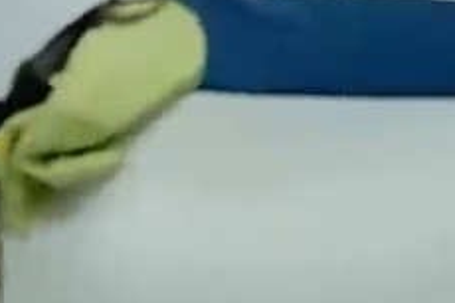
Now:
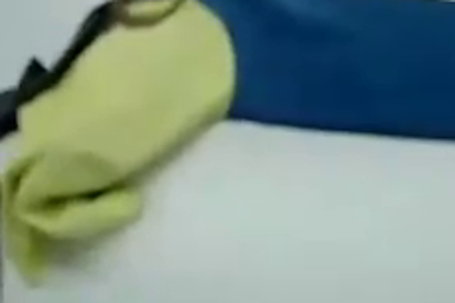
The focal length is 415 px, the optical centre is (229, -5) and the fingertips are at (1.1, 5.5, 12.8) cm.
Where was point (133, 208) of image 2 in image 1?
[118, 160]
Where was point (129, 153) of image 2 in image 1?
[114, 118]
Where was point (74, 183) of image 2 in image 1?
[65, 141]
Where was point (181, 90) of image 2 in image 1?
[159, 69]
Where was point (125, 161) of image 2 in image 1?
[110, 124]
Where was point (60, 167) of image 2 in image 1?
[53, 128]
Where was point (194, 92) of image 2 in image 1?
[171, 70]
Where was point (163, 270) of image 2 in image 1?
[148, 214]
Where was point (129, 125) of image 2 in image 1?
[114, 97]
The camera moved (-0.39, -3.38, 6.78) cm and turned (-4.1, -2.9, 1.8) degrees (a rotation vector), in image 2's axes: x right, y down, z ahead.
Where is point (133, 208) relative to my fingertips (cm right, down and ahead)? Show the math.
Same point in image 1: (118, 160)
Lens distortion: too large to triangulate
Estimated depth ~ 26.6 cm
Right of the camera ~ -6.9 cm
Down from the camera ~ 15.4 cm
From the fingertips = (right, down, depth) - fingertips = (-6.9, 15.4, 26.6) - (1.1, 5.5, 12.8) = (-8.0, 9.9, 13.8) cm
Would the fingertips close on that exact spot? no
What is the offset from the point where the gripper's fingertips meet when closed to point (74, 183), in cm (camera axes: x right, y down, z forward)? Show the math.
Same point in image 1: (65, 141)
Lens distortion: too large to triangulate
Estimated depth ~ 27.2 cm
Right of the camera ~ -11.6 cm
Down from the camera ~ 14.0 cm
From the fingertips = (right, down, depth) - fingertips = (-11.6, 14.0, 27.2) - (1.1, 5.5, 12.8) = (-12.7, 8.5, 14.4) cm
Would the fingertips close on that exact spot? no
